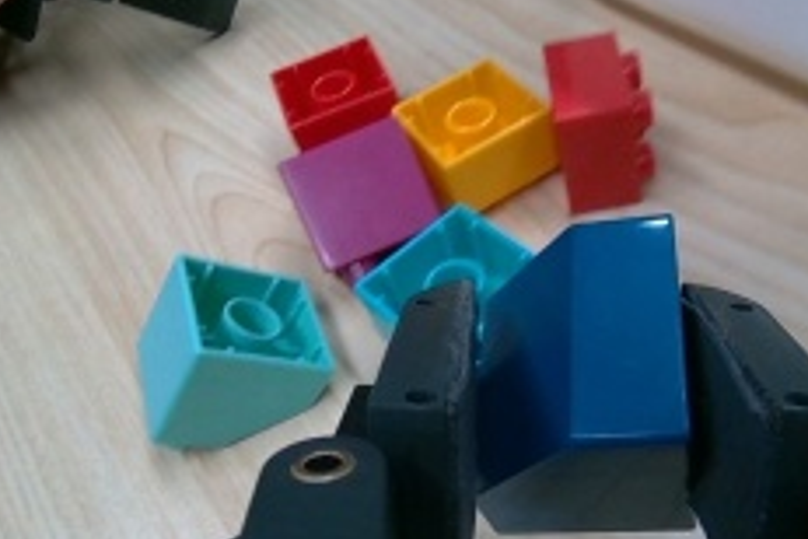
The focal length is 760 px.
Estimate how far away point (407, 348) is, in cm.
8.8
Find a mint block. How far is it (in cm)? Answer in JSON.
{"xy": [232, 351], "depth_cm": 15.5}
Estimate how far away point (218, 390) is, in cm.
15.9
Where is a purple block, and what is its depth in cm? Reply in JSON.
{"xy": [355, 180], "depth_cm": 18.3}
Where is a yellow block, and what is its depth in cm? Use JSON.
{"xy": [477, 120], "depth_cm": 20.2}
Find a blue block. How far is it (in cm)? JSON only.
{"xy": [589, 365], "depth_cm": 8.8}
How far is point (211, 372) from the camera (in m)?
0.155
